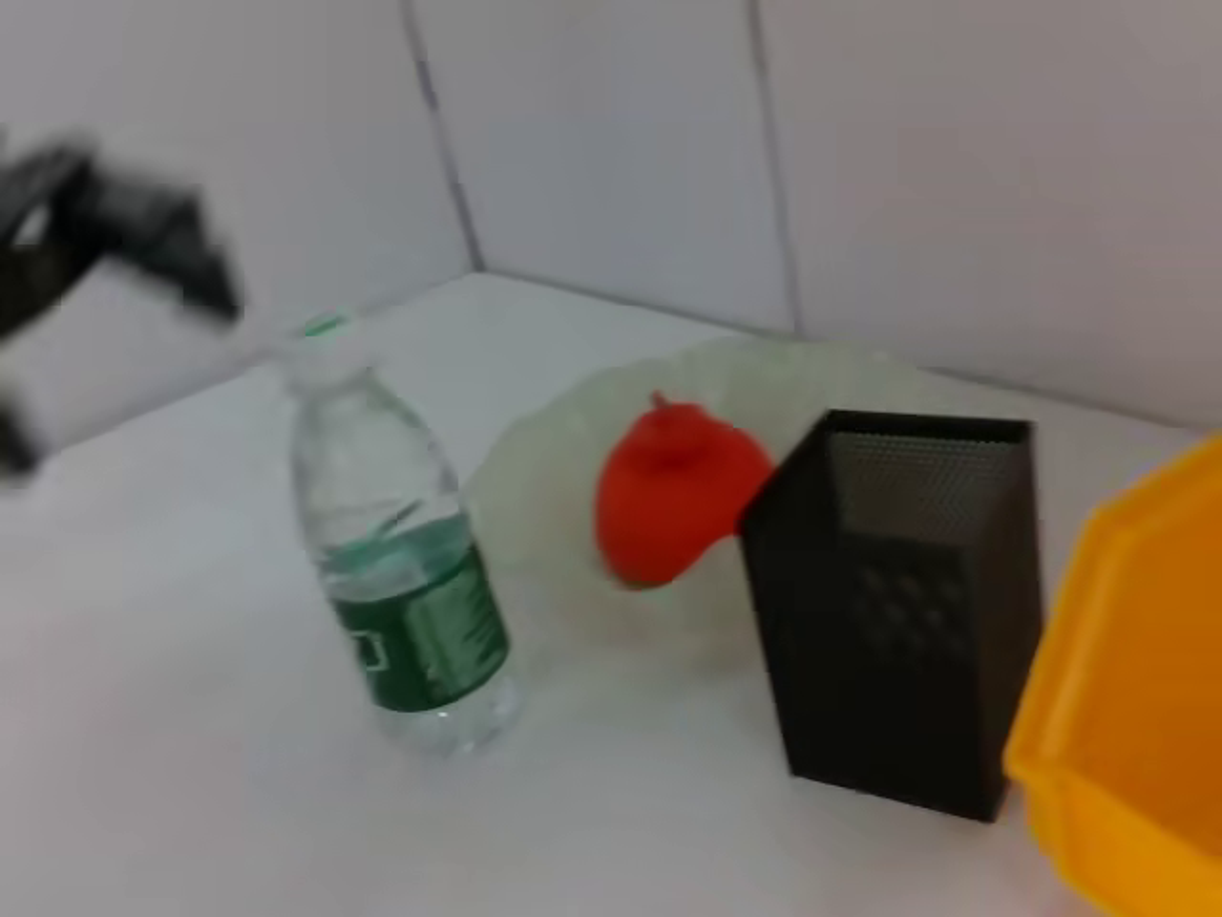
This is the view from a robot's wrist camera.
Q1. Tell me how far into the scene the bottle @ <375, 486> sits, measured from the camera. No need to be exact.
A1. 41 cm

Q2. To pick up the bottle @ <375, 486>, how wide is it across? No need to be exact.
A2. 6 cm

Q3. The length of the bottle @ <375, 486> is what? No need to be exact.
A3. 18 cm

